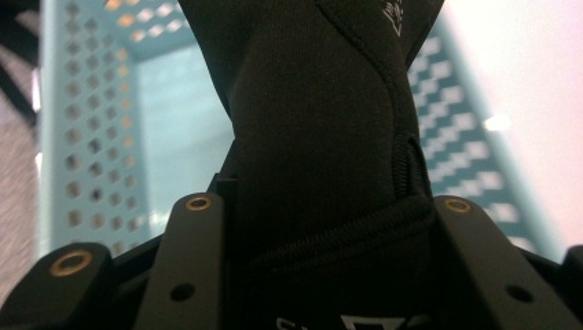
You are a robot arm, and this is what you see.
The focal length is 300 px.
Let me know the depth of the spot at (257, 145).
Its depth is about 7.4 cm.
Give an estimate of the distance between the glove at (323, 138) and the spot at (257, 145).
Around 1.6 cm.
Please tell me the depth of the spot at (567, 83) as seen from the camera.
Looks like 21.5 cm.
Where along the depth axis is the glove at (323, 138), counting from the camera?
About 7.0 cm from the camera.
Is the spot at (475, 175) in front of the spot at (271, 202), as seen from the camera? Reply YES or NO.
NO
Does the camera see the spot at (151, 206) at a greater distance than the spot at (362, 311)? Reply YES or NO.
YES
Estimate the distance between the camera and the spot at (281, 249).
About 6.9 cm.
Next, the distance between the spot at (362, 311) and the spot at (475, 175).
Estimated: 15.7 cm.
